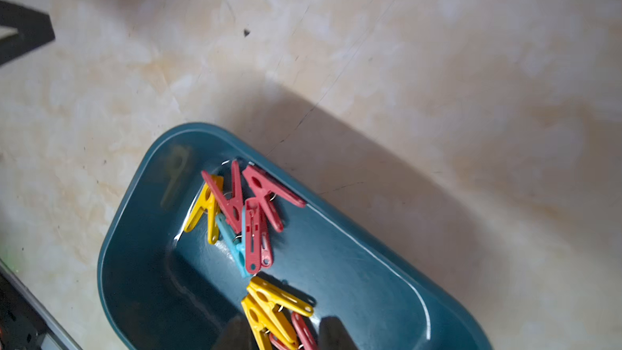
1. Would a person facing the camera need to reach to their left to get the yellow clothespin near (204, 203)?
no
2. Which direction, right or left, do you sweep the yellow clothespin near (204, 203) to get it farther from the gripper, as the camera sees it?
left
